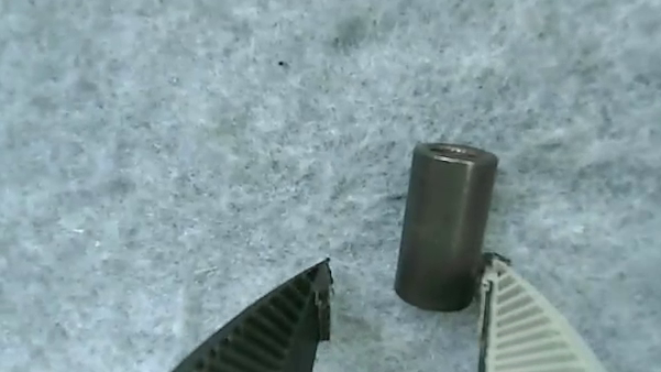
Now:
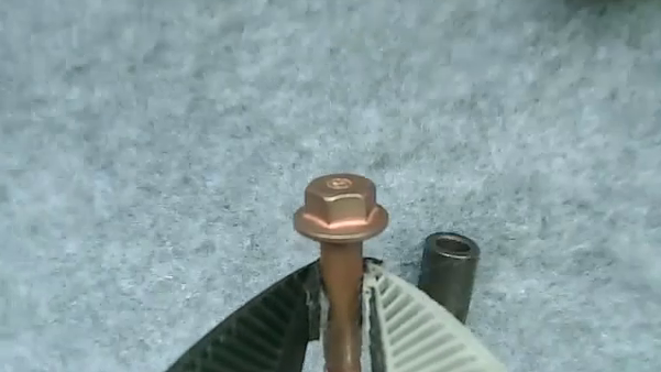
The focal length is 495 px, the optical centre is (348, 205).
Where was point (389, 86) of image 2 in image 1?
out of view
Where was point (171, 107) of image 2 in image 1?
out of view
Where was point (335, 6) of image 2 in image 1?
out of view
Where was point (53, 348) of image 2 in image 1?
out of view
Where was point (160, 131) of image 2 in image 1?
out of view
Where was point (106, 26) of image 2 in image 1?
out of view
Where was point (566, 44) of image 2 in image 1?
out of view
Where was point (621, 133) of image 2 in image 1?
out of view
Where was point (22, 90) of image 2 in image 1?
out of view
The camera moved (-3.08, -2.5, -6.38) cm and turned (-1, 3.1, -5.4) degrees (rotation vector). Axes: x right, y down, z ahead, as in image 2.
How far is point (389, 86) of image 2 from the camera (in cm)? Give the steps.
Same point in image 1: out of view, so can't triangulate
Depth ≈ 15.1 cm
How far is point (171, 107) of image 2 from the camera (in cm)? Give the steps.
Same point in image 1: out of view, so can't triangulate
Depth ≈ 15.8 cm
